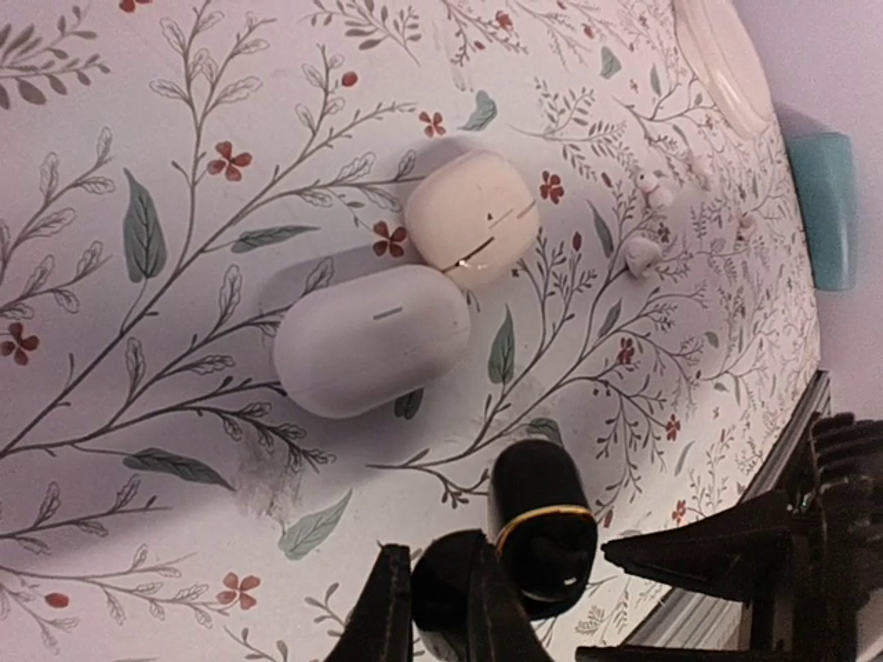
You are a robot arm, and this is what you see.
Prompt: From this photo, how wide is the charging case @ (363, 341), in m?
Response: 0.038

